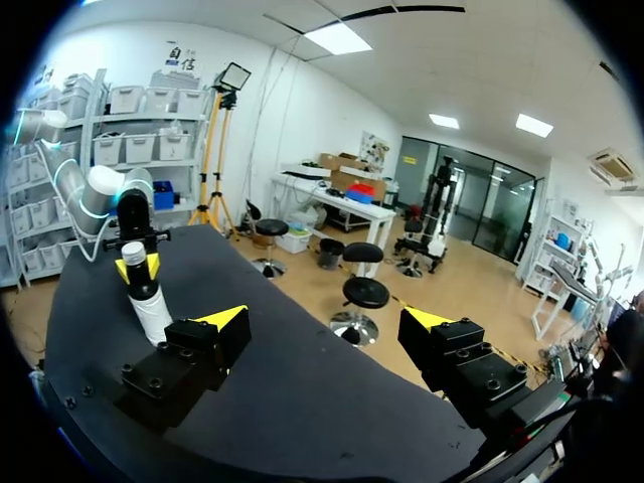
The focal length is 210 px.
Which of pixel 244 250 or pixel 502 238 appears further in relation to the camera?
pixel 502 238

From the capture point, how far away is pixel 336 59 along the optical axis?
217.5cm

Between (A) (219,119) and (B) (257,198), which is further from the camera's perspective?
(B) (257,198)

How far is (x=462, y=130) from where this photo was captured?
352.9 cm

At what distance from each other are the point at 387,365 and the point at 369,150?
421.5 centimetres

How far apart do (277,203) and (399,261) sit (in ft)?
6.295

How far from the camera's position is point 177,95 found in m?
1.172

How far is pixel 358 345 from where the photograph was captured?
1322 mm

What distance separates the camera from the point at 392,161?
207.06 inches

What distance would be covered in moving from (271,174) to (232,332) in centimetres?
293.6

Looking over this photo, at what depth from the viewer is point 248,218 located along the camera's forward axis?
2755 mm

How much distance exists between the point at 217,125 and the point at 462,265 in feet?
13.378

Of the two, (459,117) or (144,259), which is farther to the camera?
(459,117)

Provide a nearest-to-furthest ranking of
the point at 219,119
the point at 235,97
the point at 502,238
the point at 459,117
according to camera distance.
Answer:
the point at 235,97 < the point at 219,119 < the point at 459,117 < the point at 502,238

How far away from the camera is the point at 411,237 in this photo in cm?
299.6

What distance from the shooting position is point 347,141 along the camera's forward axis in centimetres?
369.9

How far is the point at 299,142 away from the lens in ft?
9.570

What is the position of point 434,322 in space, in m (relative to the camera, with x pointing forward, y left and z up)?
(0.082, -0.049, -0.039)

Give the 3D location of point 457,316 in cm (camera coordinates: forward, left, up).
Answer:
(174.7, -132.7, -80.4)

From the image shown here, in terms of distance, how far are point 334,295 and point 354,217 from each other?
2.051 m

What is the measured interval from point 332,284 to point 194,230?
4.926 ft

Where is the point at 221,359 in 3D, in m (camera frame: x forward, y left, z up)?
(0.073, 0.045, -0.053)

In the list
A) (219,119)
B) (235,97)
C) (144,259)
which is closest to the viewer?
(144,259)
